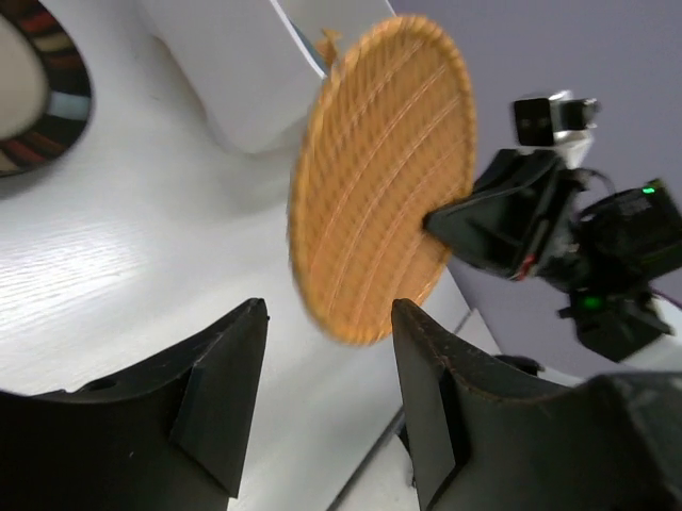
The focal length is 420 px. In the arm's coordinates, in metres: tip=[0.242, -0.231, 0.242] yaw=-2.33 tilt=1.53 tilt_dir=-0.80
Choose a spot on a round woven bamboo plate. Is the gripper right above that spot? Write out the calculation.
Round woven bamboo plate: pixel (387, 157)
Going straight down, the gripper lands at: (97, 427)
Gap right in the image ≈ 0.043 m
Gap up in the image ≈ 0.117 m
Image right, in the arm's axes = (cos(yaw), sin(yaw)) = (cos(-2.33), sin(-2.33)) = (-0.688, -0.725)
Image up, in the arm's axes = (-sin(yaw), cos(yaw)) = (0.725, -0.688)
Move = gap right × image right + gap up × image up = 0.043 × (-0.688, -0.725) + 0.117 × (0.725, -0.688) = (0.055, -0.112) m
New position = tip + move = (0.242, -0.231) + (0.055, -0.112) = (0.297, -0.343) m
Length of the move = √(0.055² + (-0.112)²) = 0.125 m
Lined up (within 0.02 m)? 0.125 ≥ 0.02, so no
